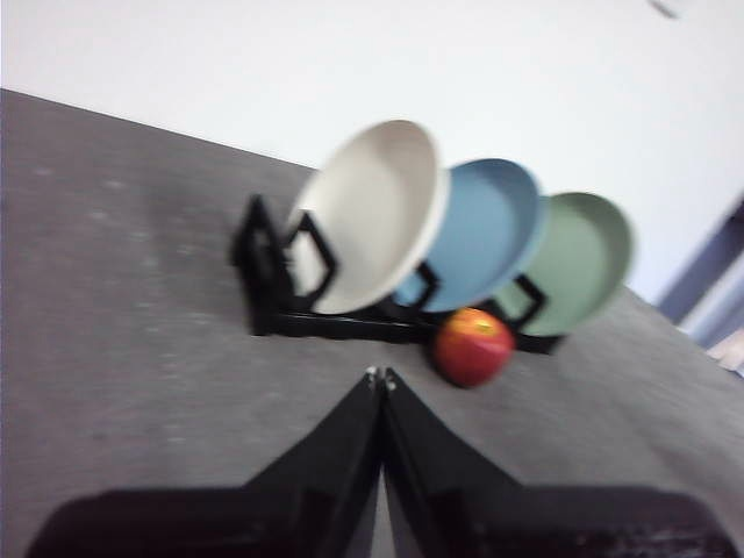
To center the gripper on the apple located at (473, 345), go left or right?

Right, judging by the image.

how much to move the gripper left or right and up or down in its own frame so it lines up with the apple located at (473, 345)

Move the gripper 8.8 cm right and 16.0 cm down.

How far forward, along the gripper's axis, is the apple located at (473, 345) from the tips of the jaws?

About 32.9 cm, forward only.

